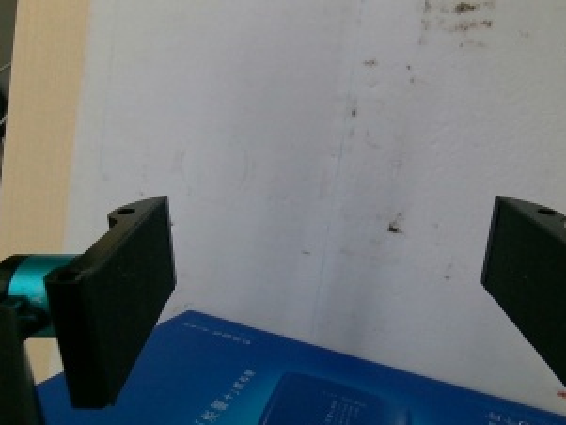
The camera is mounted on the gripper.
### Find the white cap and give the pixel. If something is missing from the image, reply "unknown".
unknown

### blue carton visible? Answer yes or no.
yes

